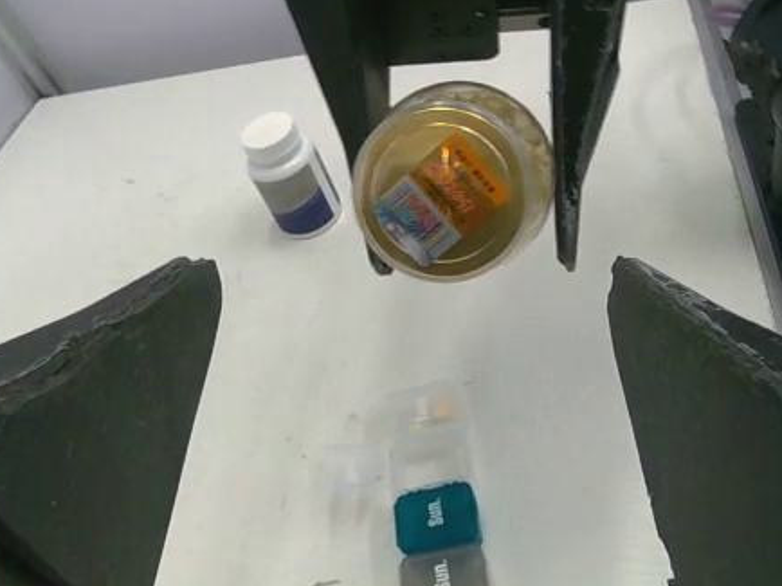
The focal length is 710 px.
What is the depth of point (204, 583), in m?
0.36
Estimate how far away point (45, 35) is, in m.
0.80
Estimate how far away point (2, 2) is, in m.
0.77
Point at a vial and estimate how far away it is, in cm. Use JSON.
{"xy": [287, 170], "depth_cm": 48.1}
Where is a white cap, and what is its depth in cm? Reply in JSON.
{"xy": [271, 139], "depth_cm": 47.3}
